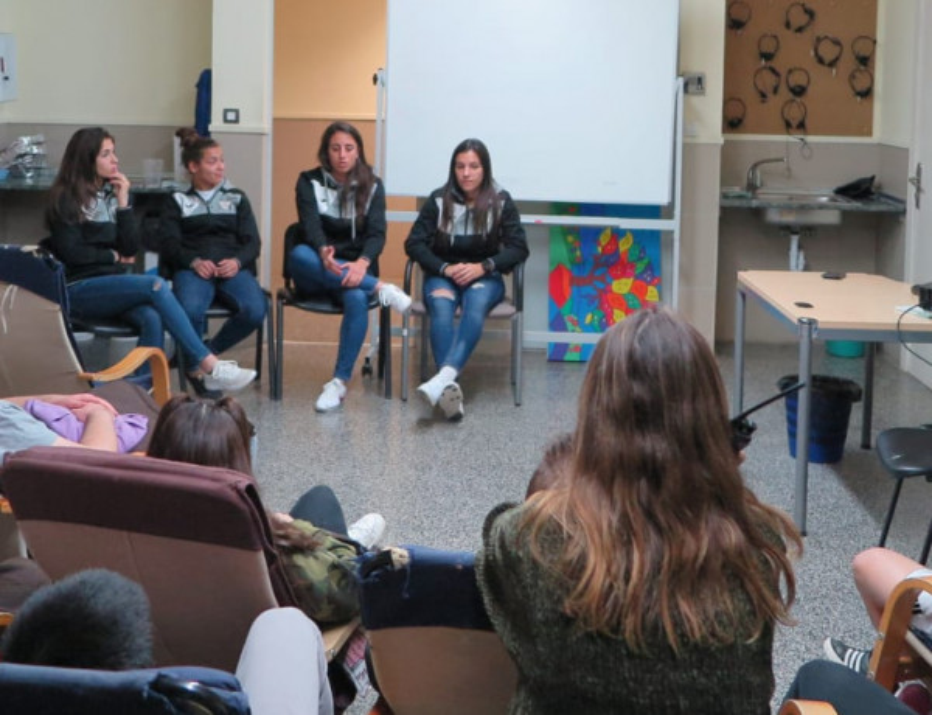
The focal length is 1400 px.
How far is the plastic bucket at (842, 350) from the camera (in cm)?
747.7
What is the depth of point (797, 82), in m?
7.738
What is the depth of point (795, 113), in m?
7.770
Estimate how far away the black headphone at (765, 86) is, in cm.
774.6
